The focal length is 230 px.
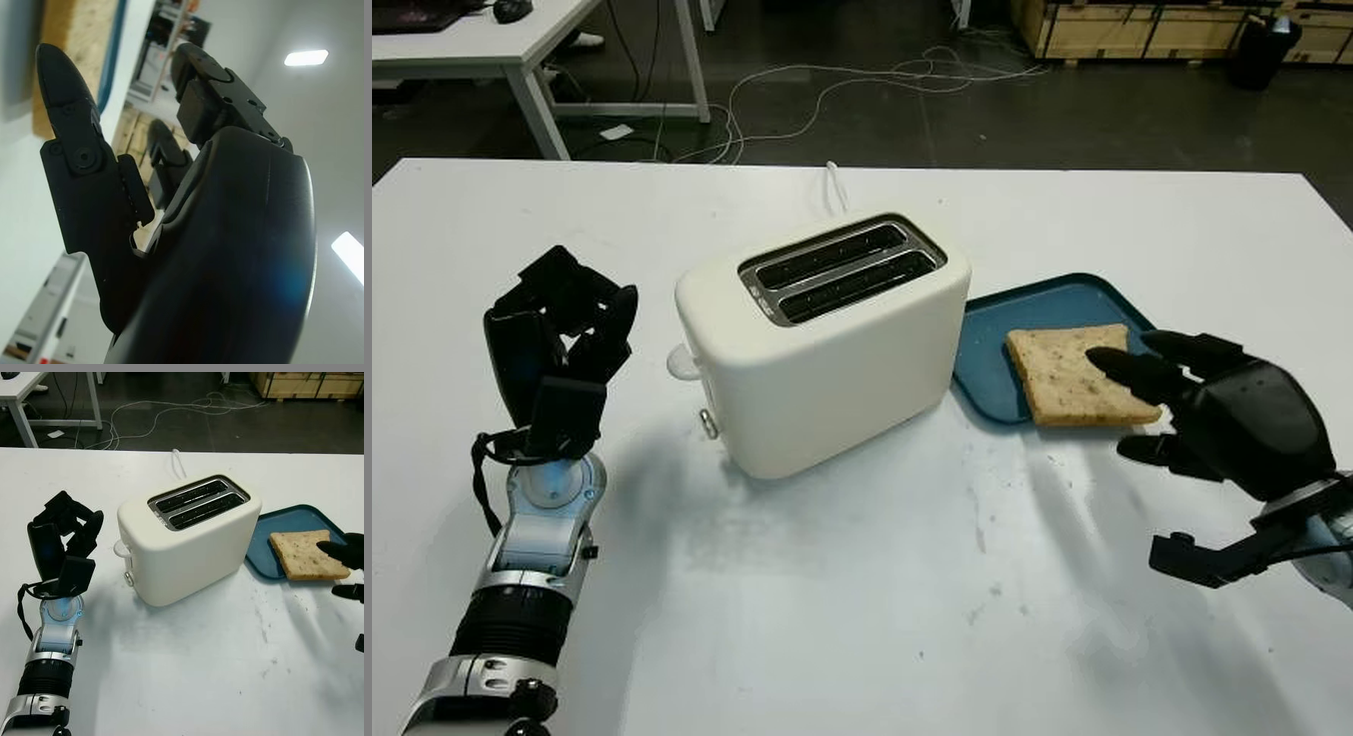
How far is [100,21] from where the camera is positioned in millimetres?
165

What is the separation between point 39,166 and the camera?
0.234m

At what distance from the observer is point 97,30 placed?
16.4 cm

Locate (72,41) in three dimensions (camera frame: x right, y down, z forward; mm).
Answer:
(-69, -89, 137)

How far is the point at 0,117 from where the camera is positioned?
0.148 m

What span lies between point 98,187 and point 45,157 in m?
0.020

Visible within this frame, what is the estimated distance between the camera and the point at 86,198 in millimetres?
70

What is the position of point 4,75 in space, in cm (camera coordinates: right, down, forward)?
(-11.7, -7.1, 13.6)

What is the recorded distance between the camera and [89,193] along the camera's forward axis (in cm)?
7.1

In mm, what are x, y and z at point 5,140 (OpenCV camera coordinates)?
(-138, -32, 163)

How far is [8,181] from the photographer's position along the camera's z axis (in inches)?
7.35

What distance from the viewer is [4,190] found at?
0.187 meters

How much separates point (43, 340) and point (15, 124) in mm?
1172

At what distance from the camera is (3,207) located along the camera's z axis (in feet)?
0.641
